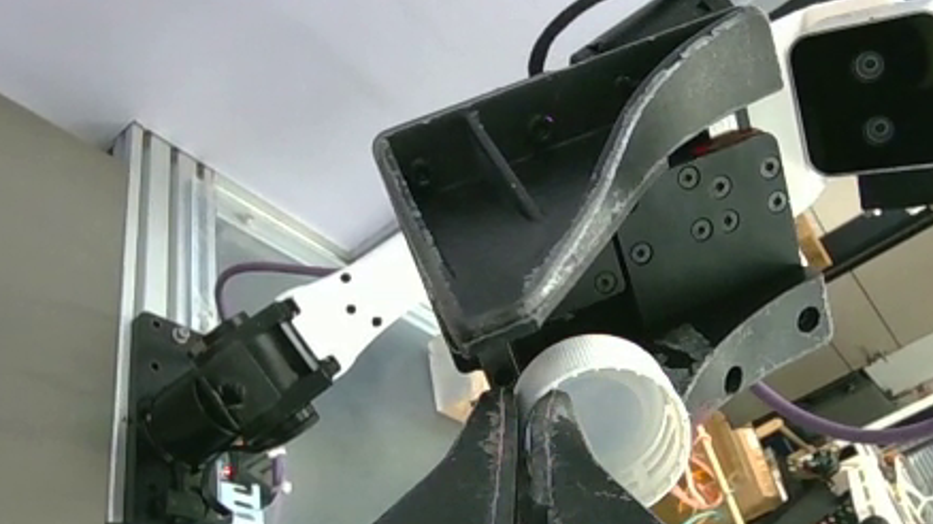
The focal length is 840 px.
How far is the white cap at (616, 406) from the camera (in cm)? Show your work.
Real span ≈ 3.3 cm
Edge pixels: (543, 352), (686, 459)
Apparent span = √((686 − 543)² + (459 − 352)²) = 179 px
Depth = focal length × real span / apparent span = 840 × 3.3 / 179 = 15.5 cm
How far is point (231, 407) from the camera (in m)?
0.54
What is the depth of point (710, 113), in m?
0.20
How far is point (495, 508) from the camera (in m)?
0.09
